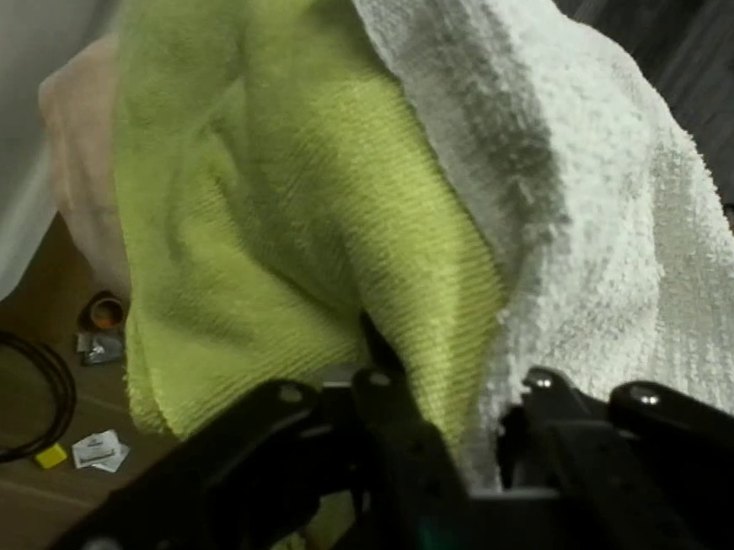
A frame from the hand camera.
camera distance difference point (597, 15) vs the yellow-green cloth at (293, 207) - 172.2 cm
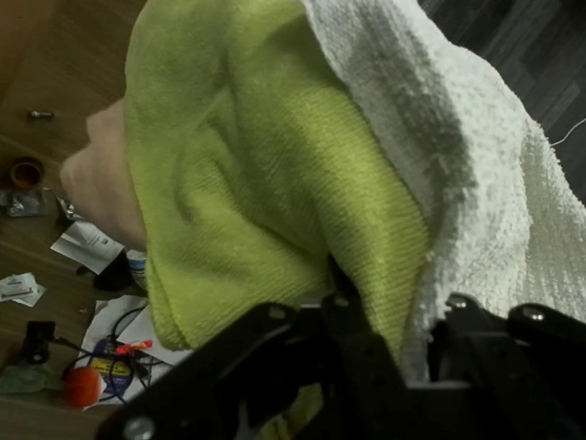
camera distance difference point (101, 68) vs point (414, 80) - 59.4 cm
